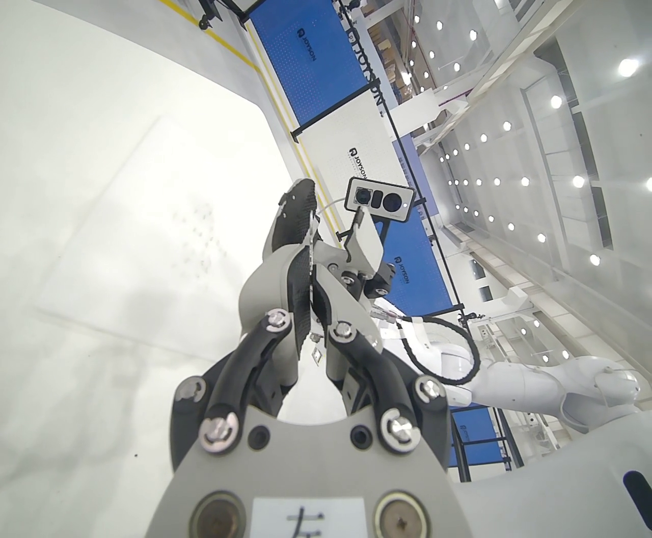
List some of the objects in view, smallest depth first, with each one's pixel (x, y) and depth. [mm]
blue partition panel: [307, 45], 2578 mm
white partition panel: [353, 140], 2803 mm
blue partition panel: [418, 287], 3046 mm
blue partition panel: [474, 424], 3257 mm

